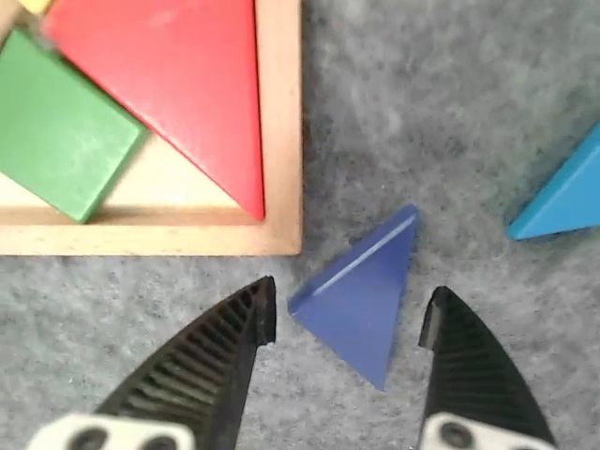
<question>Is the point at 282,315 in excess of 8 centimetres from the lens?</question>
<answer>Yes.</answer>
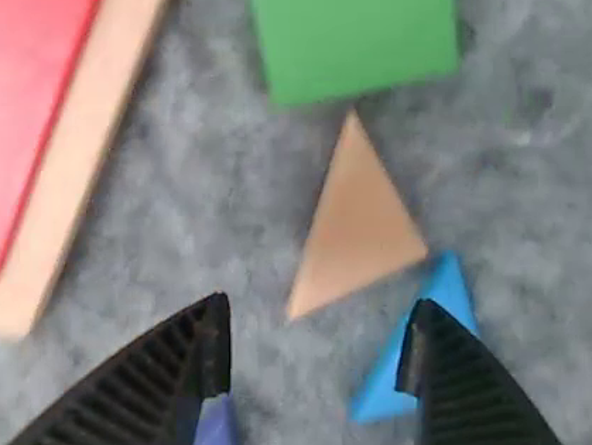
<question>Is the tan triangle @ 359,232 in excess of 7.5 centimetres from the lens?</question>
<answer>Yes.</answer>
